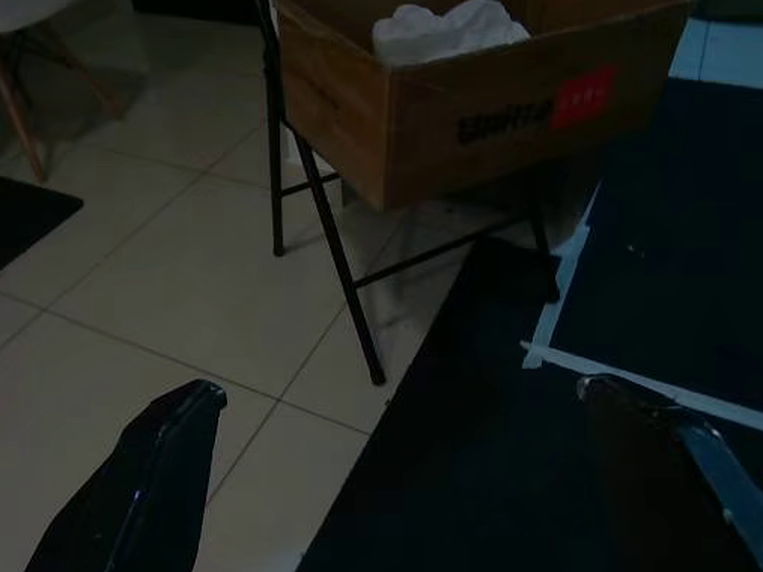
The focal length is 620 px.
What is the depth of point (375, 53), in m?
0.847
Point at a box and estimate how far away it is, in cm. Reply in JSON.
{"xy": [476, 95], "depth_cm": 69.0}
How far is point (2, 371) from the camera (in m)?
1.137
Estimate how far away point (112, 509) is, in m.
0.072
